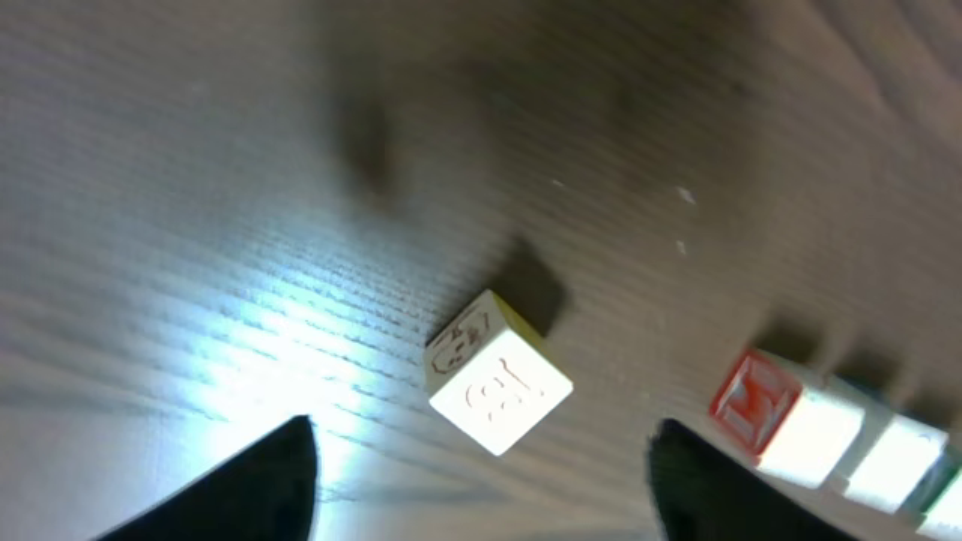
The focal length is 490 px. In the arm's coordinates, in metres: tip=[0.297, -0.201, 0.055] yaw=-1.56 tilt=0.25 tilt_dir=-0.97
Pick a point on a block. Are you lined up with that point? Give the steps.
Block: at (499, 385)
Going straight down, the gripper lands at: (449, 348)
Gap right in the picture ≈ 0.012 m
Gap up in the picture ≈ -0.008 m
Picture right, in the arm's axes = (cos(yaw), sin(yaw)) = (cos(-1.56), sin(-1.56)) = (0.011, -1.000)
Picture up, in the arm's axes = (-sin(yaw), cos(yaw)) = (1.000, 0.011)
Move = gap right × picture right + gap up × picture up = 0.012 × (0.011, -1.000) + (-0.008) × (1.000, 0.011) = (-0.008, -0.012) m
Goal = tip + move = (0.297, -0.201) + (-0.008, -0.012) = (0.289, -0.213) m
Length of the move = √((-0.008)² + (-0.012)²) = 0.014 m
Lined up (within 0.02 m)? 0.014 < 0.02, so yes
